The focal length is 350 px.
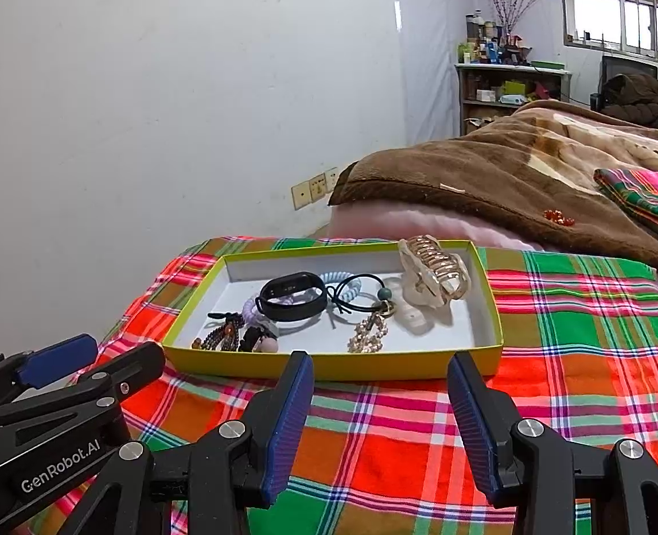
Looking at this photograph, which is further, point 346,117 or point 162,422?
point 346,117

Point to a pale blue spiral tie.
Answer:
[337, 285]

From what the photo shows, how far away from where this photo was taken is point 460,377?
0.098 meters

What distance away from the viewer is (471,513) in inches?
6.05

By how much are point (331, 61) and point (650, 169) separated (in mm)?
1187

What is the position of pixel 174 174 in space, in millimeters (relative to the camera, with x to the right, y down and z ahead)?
(-456, -267, 935)

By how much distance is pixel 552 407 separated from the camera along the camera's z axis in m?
0.195

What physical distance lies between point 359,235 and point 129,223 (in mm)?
680

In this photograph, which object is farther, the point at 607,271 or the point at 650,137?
the point at 650,137

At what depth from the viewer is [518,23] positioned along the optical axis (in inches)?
70.12

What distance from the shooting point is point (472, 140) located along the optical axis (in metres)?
0.697

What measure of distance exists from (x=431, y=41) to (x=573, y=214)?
1700 millimetres

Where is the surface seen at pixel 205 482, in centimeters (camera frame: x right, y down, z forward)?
(-2.7, 4.4, 6.1)

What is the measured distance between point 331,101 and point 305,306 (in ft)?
3.954

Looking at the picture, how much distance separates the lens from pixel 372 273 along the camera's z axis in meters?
0.373

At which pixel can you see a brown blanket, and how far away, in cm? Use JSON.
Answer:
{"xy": [524, 173], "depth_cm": 56.6}

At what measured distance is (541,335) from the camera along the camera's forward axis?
0.253m

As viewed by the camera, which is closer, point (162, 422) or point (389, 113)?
point (162, 422)

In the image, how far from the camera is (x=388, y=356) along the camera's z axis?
0.769 ft
